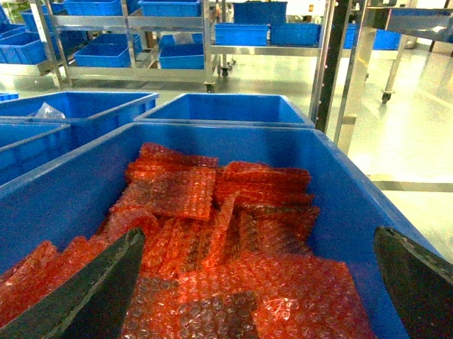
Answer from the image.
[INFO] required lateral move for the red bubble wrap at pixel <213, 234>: left
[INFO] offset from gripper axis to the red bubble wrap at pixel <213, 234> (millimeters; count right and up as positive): (-32, -158)
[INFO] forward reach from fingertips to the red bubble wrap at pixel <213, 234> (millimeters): 179
